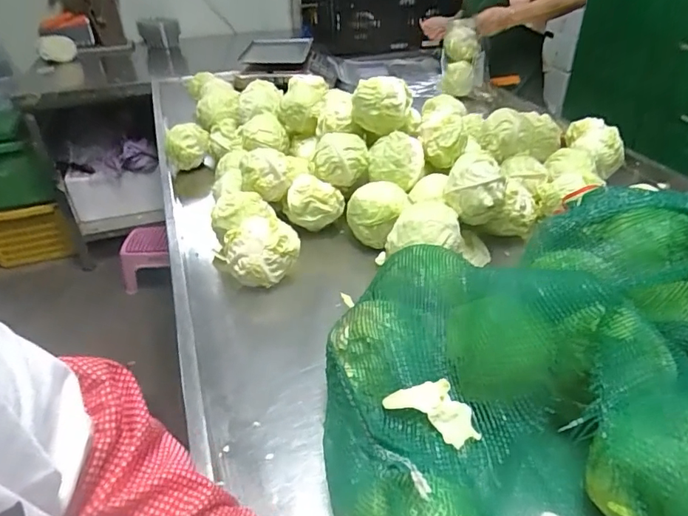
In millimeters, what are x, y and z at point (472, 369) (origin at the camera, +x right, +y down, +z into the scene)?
(143, 124, 545)

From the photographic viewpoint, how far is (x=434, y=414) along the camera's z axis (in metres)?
0.497

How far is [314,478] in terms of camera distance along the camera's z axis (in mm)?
577

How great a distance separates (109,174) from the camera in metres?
1.972

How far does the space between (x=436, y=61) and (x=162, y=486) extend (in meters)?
1.636

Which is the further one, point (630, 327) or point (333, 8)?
point (333, 8)

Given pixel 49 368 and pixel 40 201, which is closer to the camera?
pixel 49 368

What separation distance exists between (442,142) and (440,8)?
87.9 cm

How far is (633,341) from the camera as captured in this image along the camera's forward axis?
1.759ft

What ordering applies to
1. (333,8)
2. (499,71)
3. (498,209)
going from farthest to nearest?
(333,8) → (499,71) → (498,209)

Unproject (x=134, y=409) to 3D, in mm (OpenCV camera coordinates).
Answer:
(-143, 104, 340)

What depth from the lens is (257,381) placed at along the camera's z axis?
2.292 ft

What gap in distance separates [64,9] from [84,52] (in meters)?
0.238

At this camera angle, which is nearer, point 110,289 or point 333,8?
point 333,8

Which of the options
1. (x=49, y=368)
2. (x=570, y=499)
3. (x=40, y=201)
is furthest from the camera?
(x=40, y=201)

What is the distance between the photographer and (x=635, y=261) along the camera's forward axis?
2.103ft

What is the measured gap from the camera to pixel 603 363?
0.522 meters

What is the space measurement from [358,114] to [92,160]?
141.3cm

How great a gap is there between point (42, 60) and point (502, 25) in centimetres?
159.8

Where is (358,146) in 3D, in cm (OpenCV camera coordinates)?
(2.9, -21.5, 94.6)

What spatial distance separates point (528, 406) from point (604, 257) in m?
0.260

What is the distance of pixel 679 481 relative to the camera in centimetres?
41.6

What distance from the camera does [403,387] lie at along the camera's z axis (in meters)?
0.532
